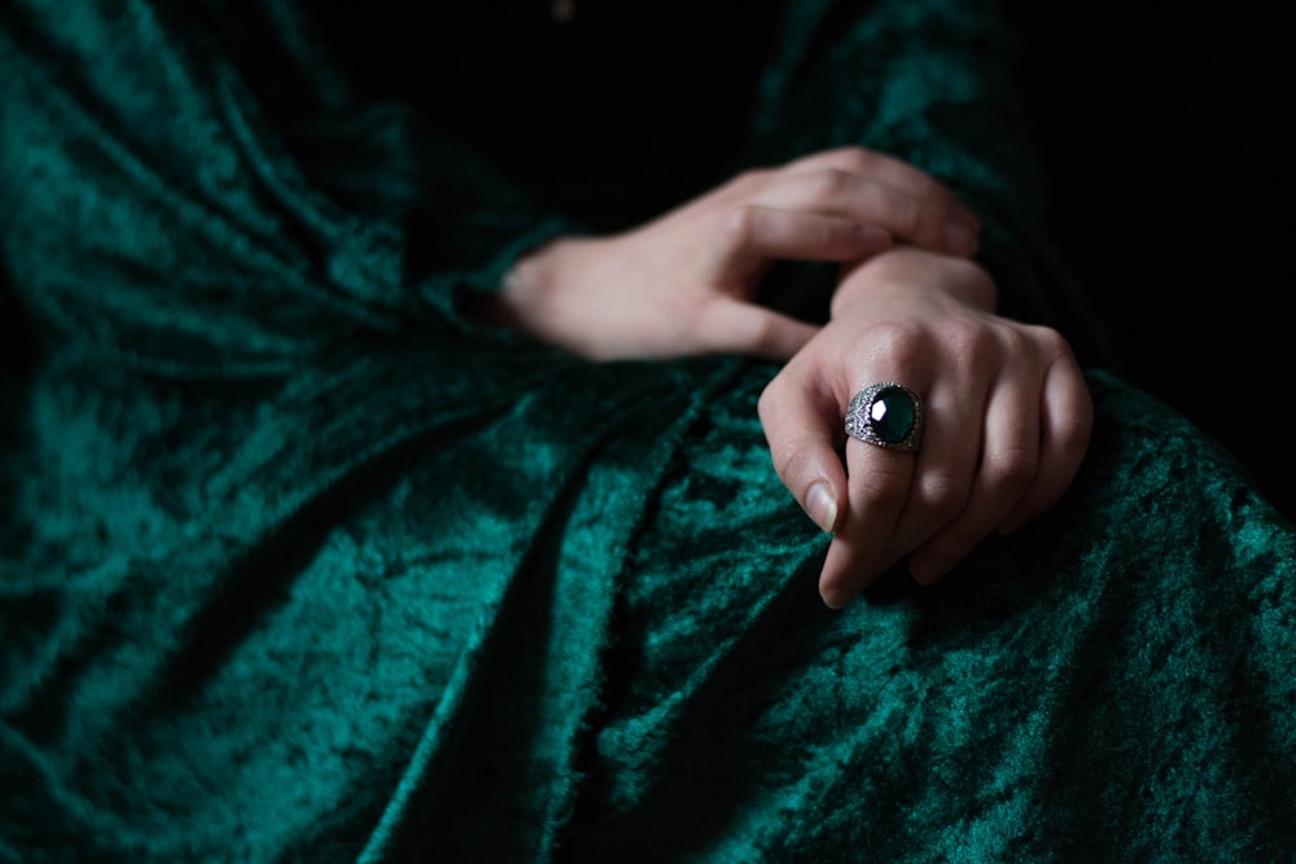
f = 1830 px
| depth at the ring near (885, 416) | 21.6 inches. |
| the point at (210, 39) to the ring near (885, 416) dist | 14.0 inches. |
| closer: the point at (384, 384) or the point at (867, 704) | The point at (867, 704). |
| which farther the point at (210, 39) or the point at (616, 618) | The point at (210, 39). |
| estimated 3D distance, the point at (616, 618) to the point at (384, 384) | 5.6 inches. |
